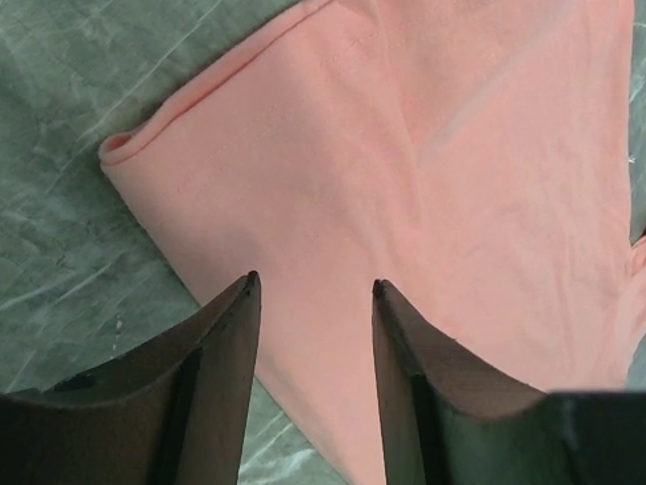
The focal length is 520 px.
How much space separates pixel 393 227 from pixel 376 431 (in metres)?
0.14

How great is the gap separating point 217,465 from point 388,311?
0.155 feet

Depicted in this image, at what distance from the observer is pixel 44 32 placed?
0.14 metres

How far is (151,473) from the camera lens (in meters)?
0.07

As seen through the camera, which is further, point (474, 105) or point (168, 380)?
point (474, 105)

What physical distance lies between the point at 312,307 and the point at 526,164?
7.01 inches

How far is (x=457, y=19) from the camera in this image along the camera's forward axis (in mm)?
212

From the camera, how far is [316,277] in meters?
0.24

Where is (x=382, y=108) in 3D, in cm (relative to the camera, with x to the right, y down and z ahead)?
(2.6, -5.7, 21.9)

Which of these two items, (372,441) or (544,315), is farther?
(544,315)

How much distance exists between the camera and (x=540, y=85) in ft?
1.02

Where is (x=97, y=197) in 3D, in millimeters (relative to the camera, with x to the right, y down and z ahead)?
(-73, -14, 169)

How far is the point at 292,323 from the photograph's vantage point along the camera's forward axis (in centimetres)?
24.4

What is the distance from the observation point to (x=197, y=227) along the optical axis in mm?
189

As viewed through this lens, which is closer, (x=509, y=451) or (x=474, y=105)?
(x=509, y=451)

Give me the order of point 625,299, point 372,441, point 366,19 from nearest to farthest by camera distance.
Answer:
point 366,19 < point 372,441 < point 625,299

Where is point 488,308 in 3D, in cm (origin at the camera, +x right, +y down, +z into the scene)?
(11.6, 4.6, 36.4)

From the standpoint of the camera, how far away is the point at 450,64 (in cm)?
22.5

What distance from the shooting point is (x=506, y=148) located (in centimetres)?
30.9

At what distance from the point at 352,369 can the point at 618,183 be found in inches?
11.45

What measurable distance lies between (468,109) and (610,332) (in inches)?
16.73

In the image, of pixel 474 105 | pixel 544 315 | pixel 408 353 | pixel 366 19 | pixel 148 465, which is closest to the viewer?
pixel 148 465

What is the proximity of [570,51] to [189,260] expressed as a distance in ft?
0.88
